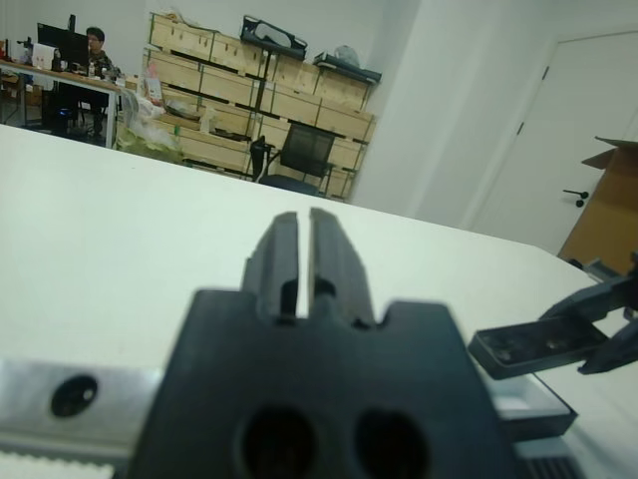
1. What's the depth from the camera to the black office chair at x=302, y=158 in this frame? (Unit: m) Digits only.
2.33
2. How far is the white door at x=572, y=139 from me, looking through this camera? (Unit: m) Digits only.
2.03
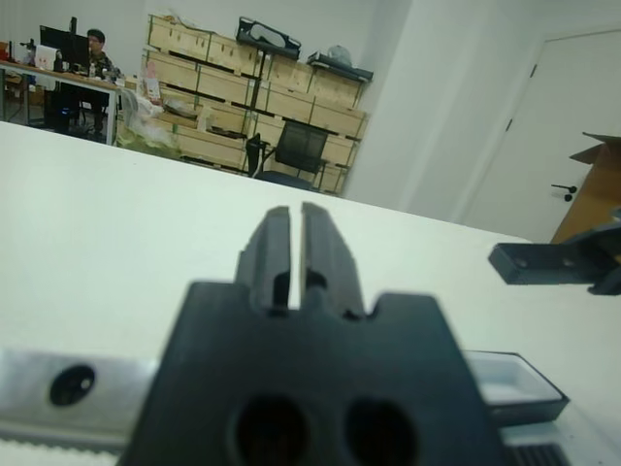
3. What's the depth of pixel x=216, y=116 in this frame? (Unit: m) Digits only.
2.43
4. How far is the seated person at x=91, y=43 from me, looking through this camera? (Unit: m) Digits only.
2.79
